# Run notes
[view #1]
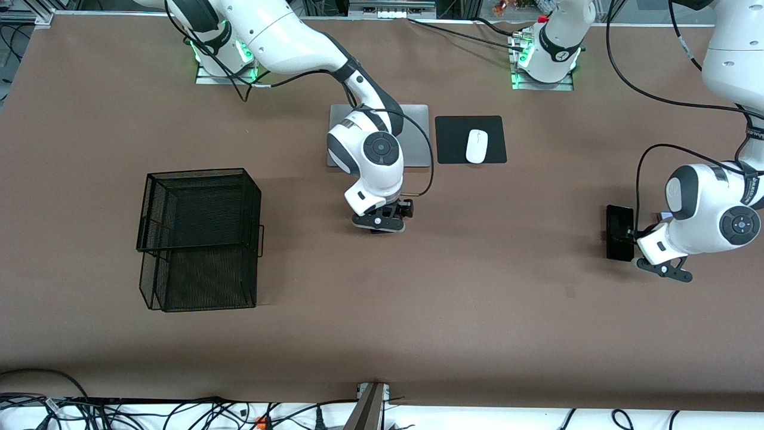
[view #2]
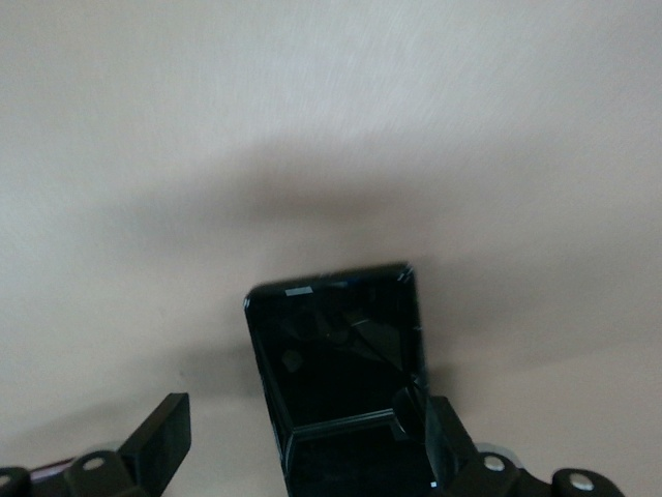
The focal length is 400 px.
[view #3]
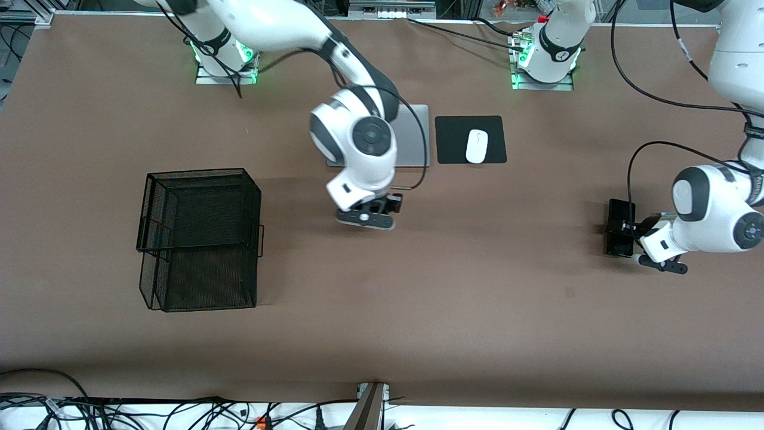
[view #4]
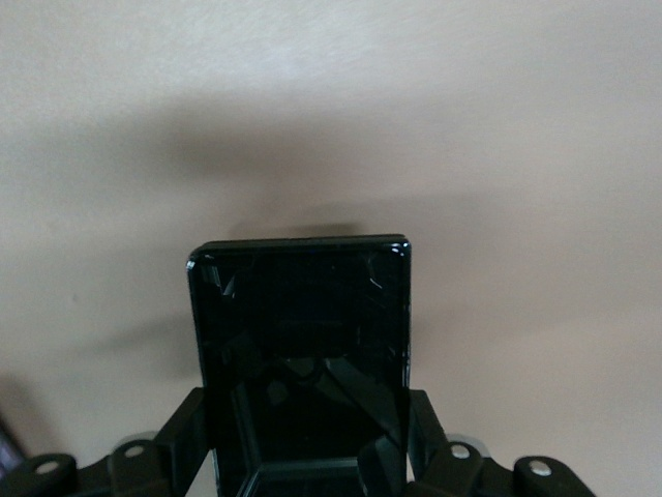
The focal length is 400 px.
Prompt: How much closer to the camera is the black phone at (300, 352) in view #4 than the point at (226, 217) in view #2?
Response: 1.0 in

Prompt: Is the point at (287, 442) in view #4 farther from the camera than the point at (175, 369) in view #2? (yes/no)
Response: no

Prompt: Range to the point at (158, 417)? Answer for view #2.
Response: roughly 5.1 in

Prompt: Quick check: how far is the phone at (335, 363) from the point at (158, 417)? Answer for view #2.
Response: roughly 2.8 in

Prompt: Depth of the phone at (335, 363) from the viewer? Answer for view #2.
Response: roughly 6.8 in

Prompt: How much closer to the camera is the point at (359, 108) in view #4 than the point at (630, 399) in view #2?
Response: 1.4 in

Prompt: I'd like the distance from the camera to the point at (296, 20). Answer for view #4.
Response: roughly 5.2 in

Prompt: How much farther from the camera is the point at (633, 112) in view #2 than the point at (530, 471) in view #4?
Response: 2.0 in

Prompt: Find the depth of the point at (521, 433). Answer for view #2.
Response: roughly 7.4 in

